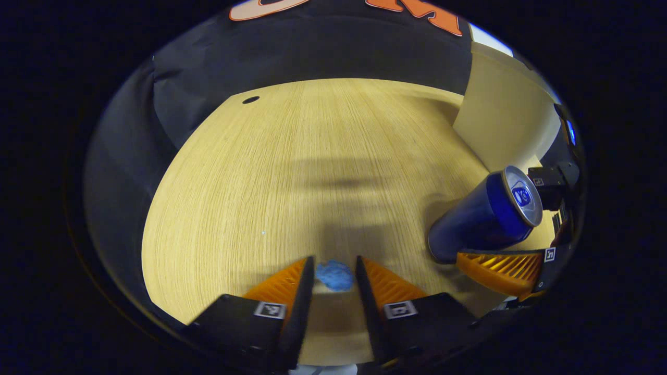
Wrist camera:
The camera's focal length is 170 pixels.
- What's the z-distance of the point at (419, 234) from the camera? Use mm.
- 159 mm
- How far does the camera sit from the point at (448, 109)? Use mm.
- 319 mm
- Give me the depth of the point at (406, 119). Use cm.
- 27.7 cm
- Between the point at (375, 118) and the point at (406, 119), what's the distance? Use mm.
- 65 mm
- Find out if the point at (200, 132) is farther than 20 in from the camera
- no
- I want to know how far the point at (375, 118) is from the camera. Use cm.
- 27.5 cm
